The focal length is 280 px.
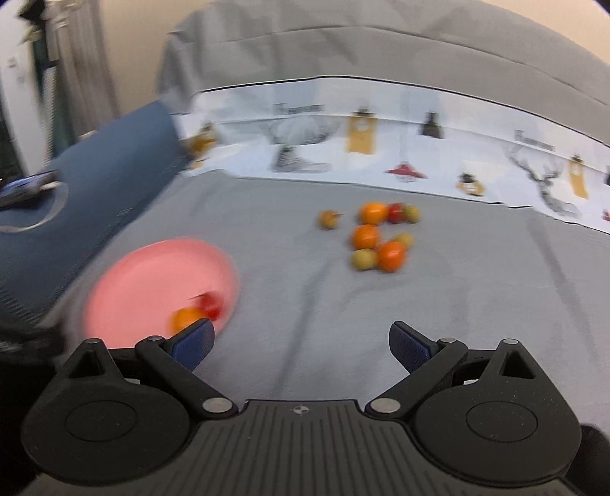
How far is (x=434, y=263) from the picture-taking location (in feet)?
1.164

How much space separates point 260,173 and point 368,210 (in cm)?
25.4

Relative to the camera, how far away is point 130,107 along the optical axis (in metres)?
0.854

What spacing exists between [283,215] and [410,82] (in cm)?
42.7

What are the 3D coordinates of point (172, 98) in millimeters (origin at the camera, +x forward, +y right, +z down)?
(580, -326, -393)

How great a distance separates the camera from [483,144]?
543 mm

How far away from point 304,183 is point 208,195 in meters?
0.180

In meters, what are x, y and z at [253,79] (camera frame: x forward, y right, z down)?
(0.567, -0.115, -0.410)

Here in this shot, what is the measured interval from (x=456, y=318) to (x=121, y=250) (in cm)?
47.3

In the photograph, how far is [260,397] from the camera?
0.781 ft

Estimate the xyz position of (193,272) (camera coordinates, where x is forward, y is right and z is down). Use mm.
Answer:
(350, -141, 22)

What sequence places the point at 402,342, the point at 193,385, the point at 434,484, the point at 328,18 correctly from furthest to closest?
the point at 328,18
the point at 402,342
the point at 193,385
the point at 434,484

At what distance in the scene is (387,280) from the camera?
337 mm

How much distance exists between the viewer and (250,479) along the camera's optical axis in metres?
0.036

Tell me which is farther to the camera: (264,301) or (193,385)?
(264,301)

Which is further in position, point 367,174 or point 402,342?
point 367,174

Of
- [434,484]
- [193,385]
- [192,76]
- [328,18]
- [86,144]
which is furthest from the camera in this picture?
[192,76]

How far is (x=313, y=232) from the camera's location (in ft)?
1.376

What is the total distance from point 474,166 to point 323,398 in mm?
568

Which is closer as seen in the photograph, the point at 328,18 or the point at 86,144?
the point at 86,144

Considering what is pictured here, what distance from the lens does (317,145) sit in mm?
600

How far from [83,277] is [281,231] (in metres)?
0.313

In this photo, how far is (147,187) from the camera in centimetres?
48.2
